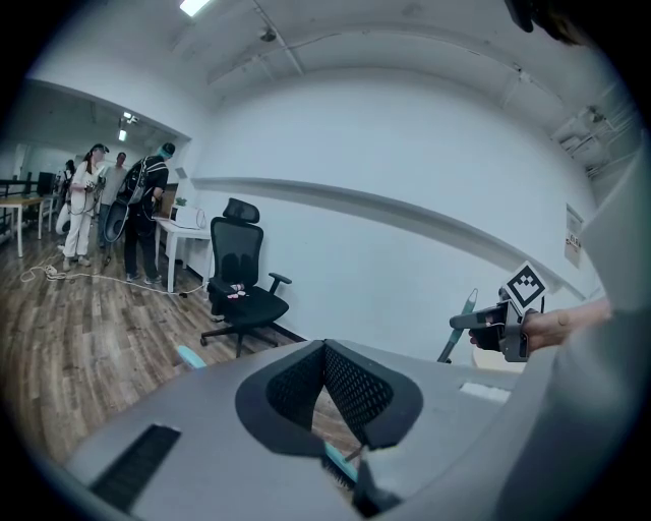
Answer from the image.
**For this image, determine the depth of the spot at pixel <216, 135>. Round it. Reply in plain English.**
Around 1.65 m.

**Find which of the spot at pixel <220, 296> and the spot at pixel <424, 325> lies farther from the camera. Reply in plain English.**
The spot at pixel <424, 325> lies farther out.

**i need the depth for the spot at pixel <467, 269>
Round it. Reply in plain English.**
It's 0.95 m away.

**need distance the spot at pixel <220, 296> to the spot at pixel <467, 269>
Round it. Reply in plain English.**
1.81 m or so.

**what depth is the spot at pixel <182, 276> at
Round it. Reply in plain English.**
Roughly 1.82 m.

